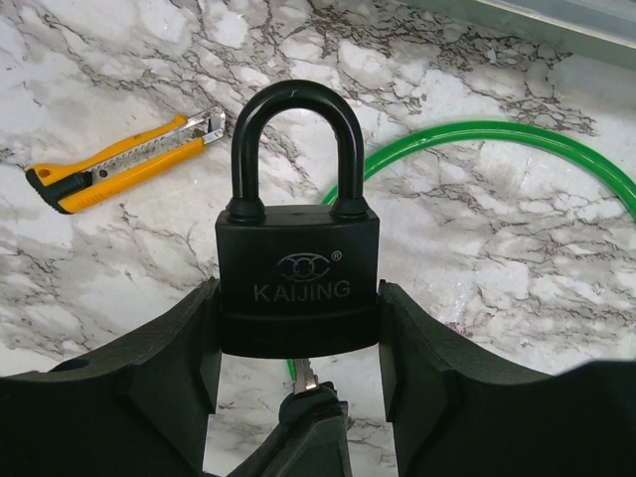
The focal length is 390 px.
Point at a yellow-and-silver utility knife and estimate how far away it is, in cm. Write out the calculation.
Position in the image: (72, 188)
Opposite edges: (40, 194), (224, 128)
Size in the image = √((224 - 40)² + (194 - 128)²) = 195 px
True size ≈ 13.7 cm
Depth = focal length × true size / size in the image = 390 × 13.7 / 195 = 27.4 cm
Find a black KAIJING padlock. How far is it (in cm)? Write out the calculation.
Position in the image: (299, 263)
Opposite edges: (297, 80), (297, 357)
Size in the image = 357 - 80 = 277 px
True size ≈ 8.9 cm
Depth = focal length × true size / size in the image = 390 × 8.9 / 277 = 12.5 cm
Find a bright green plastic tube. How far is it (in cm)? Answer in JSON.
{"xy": [549, 141], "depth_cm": 26.0}
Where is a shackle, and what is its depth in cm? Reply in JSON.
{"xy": [281, 96], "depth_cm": 11.9}
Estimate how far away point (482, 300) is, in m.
0.302
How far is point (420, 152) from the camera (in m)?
0.272
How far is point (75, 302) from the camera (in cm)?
30.8
